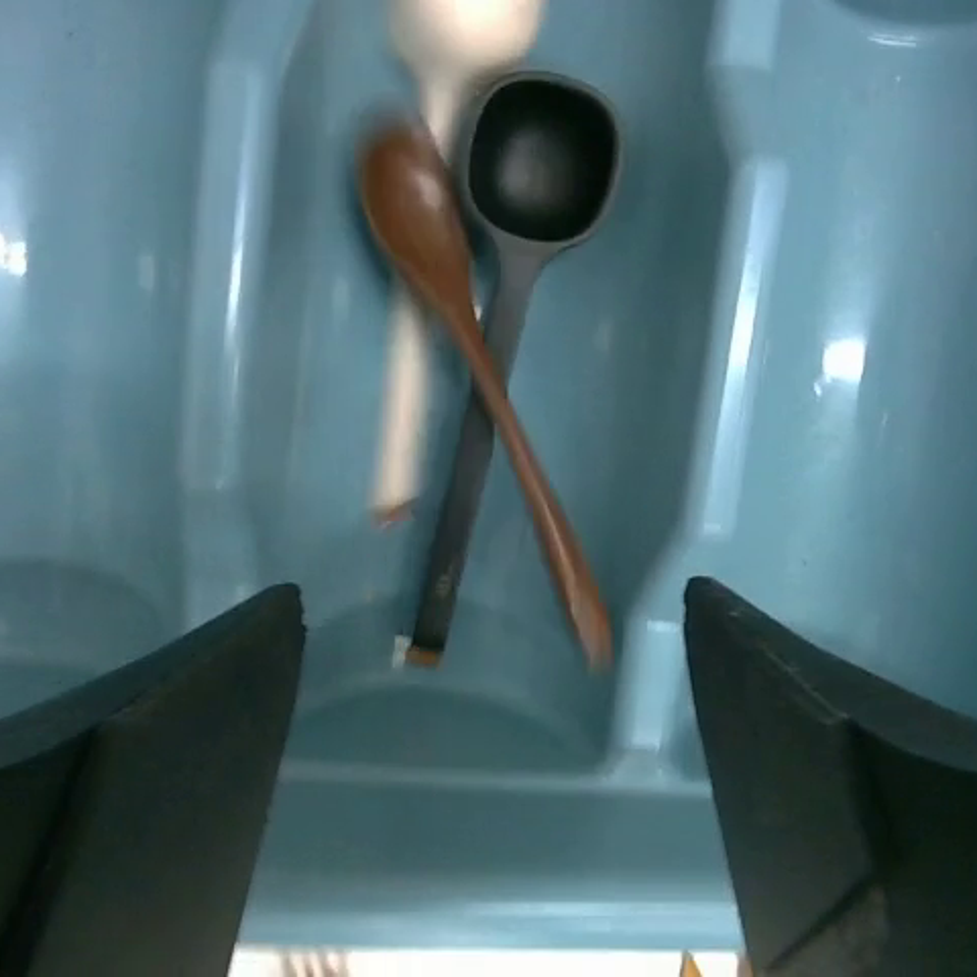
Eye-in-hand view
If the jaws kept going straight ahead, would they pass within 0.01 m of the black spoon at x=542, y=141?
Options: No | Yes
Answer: No
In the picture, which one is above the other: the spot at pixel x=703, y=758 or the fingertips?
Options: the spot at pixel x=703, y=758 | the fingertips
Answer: the fingertips
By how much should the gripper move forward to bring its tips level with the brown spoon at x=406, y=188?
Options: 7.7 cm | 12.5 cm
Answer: 12.5 cm
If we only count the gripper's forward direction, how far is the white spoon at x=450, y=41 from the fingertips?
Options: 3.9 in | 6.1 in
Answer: 6.1 in
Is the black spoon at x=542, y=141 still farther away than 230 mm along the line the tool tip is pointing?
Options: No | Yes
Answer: No
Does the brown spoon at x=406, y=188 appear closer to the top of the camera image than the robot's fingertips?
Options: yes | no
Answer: yes
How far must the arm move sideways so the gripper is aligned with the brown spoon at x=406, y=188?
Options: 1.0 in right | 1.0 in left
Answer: 1.0 in left
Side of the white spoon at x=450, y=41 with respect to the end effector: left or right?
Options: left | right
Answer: left
